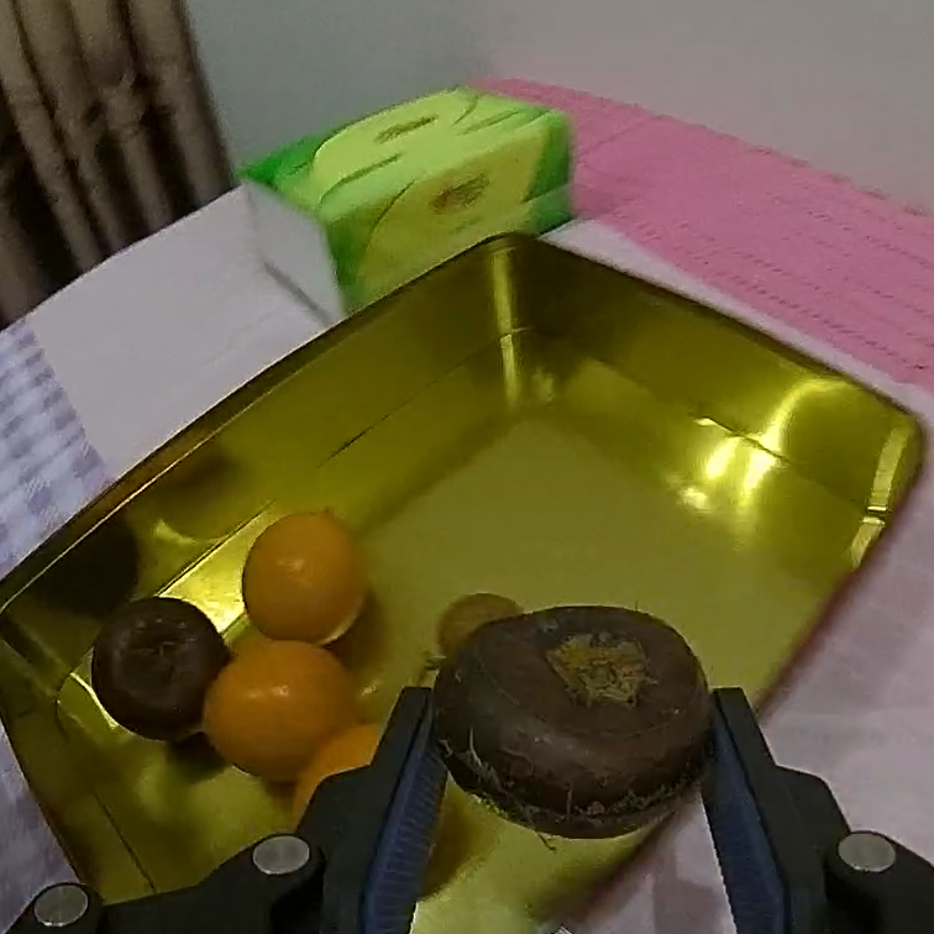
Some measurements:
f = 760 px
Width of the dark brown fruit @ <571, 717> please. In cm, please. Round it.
4 cm

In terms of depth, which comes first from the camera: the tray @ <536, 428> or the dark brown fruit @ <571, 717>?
The dark brown fruit

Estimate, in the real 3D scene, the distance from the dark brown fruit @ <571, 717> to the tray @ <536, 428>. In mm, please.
181 mm

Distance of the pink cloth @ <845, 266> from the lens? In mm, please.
332 mm

